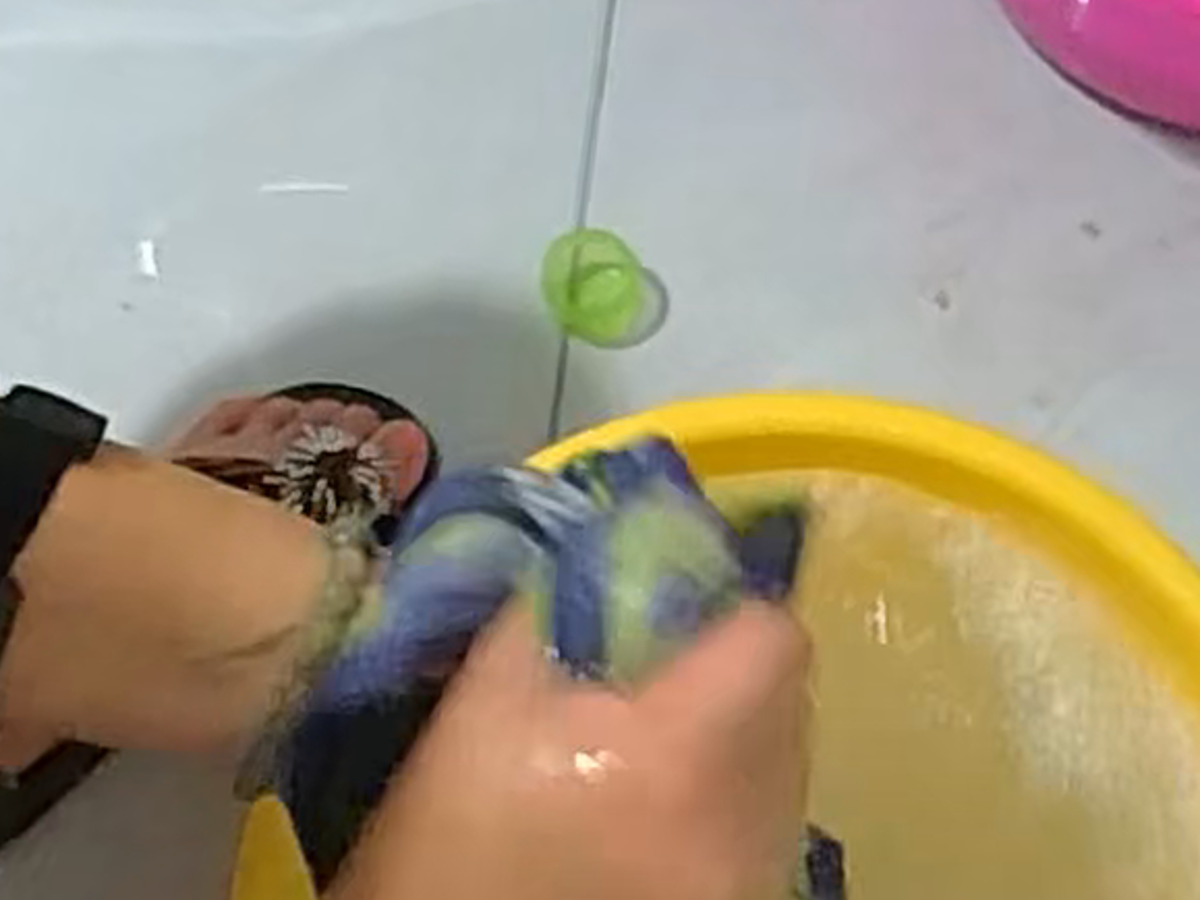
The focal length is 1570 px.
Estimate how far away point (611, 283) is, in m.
0.725
